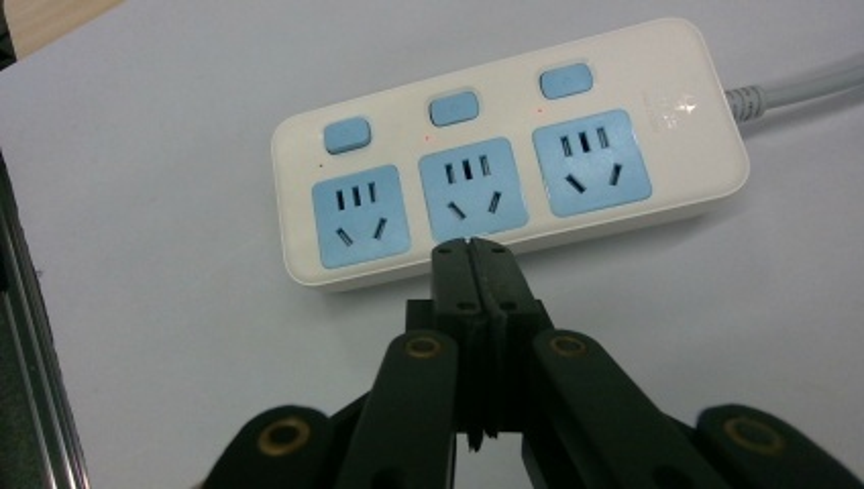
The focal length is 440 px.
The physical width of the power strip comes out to 7 cm.
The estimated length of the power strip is 16 cm.
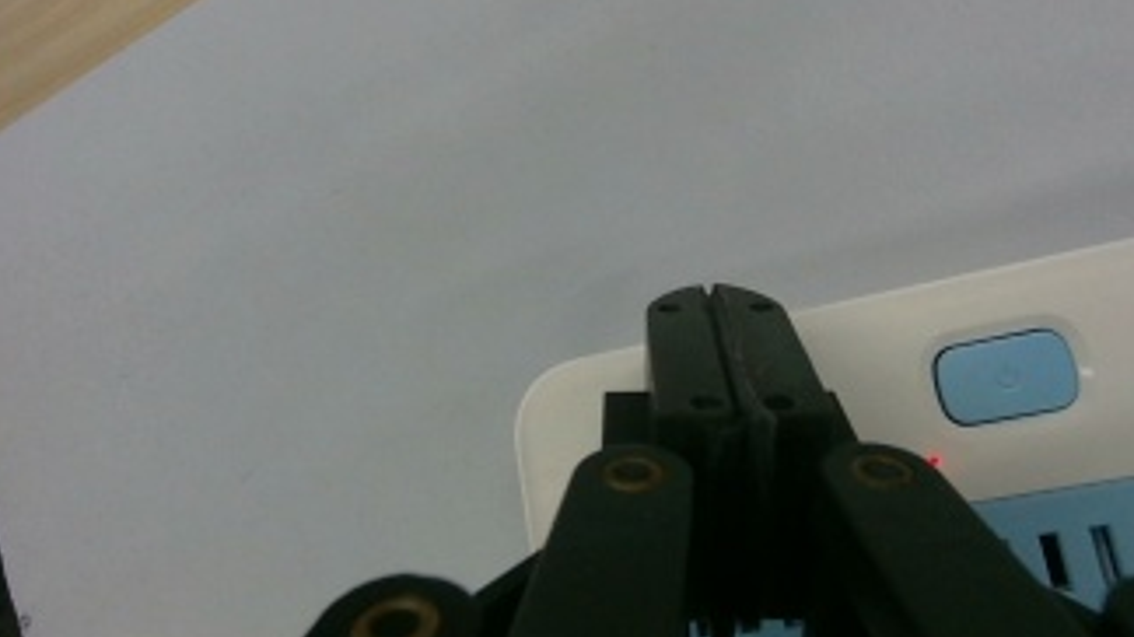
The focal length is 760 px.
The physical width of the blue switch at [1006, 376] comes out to 1 cm.
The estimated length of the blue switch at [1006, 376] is 2 cm.
